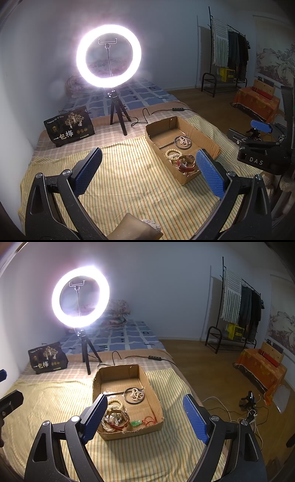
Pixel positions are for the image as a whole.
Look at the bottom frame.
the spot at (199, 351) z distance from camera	157 centimeters
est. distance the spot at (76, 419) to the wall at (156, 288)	182 centimeters
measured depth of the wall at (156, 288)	142 centimeters
